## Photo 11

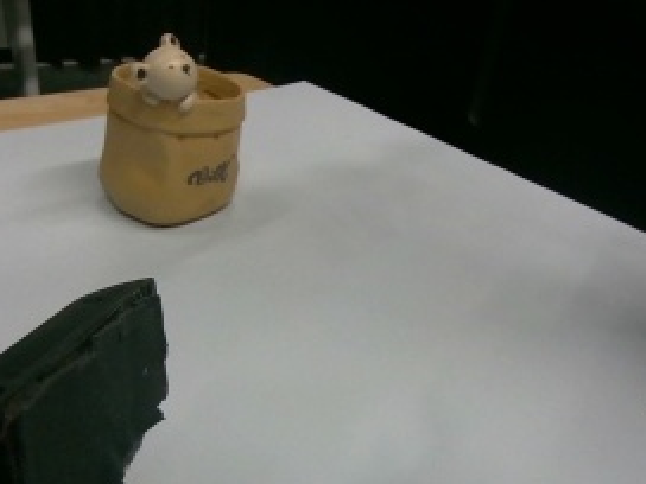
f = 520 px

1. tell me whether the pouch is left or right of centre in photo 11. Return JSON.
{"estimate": "left"}
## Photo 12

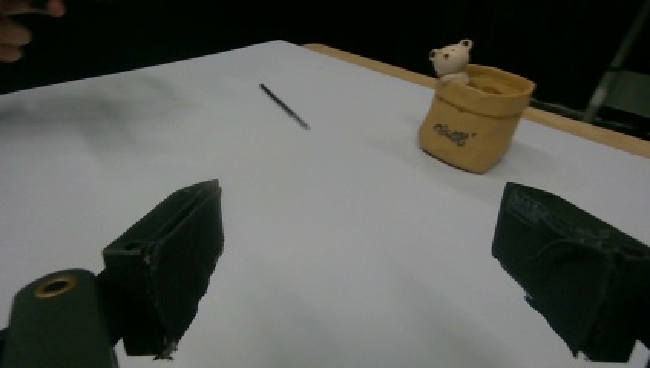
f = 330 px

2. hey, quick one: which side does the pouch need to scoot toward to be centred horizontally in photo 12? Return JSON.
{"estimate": "left"}
